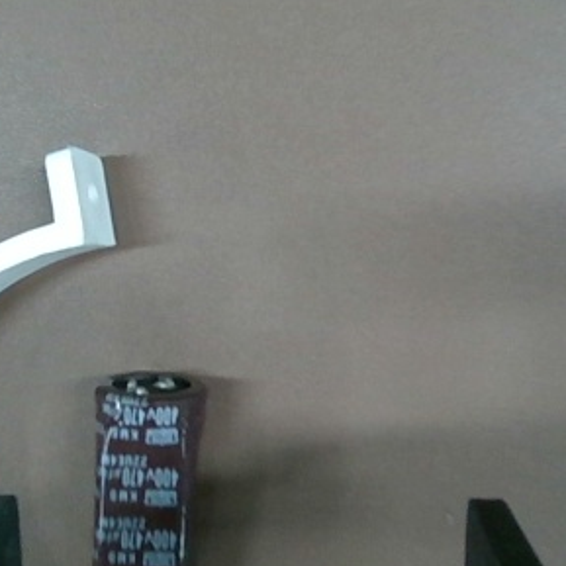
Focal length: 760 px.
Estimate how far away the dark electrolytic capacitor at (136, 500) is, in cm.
19.0
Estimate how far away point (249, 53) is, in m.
0.21
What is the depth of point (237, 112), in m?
0.21
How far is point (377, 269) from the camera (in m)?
0.21
